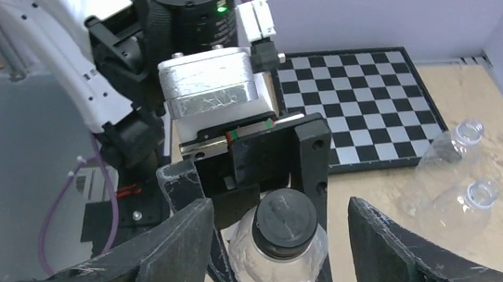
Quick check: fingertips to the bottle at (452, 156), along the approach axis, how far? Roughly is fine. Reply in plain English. Estimated 9 inches.
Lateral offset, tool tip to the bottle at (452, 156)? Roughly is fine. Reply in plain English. 9 inches to the right, roughly.
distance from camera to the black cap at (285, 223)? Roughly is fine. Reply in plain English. Roughly 7 inches from the viewpoint.
